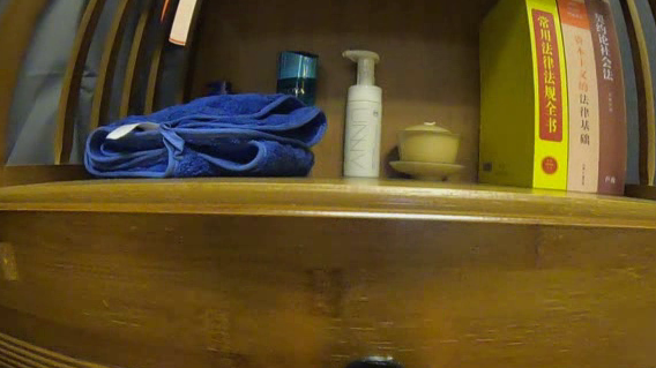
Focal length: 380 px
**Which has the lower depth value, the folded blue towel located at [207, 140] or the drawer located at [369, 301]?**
The drawer.

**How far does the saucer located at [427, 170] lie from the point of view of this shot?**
45.7 centimeters.

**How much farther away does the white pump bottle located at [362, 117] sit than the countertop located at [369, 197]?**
35.1 centimeters.

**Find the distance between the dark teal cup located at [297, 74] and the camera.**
48.6 centimeters.

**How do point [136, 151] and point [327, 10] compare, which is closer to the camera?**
Point [136, 151].

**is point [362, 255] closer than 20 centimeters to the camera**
Yes.

